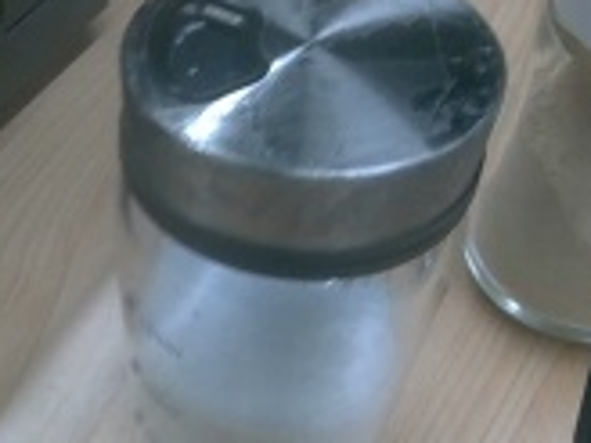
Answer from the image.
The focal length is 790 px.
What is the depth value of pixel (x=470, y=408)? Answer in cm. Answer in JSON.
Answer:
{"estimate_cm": 22.3}
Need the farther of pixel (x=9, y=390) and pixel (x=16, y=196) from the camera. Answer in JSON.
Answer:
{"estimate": "pixel (x=16, y=196)"}
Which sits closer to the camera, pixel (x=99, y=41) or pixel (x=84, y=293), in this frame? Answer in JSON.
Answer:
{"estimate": "pixel (x=84, y=293)"}
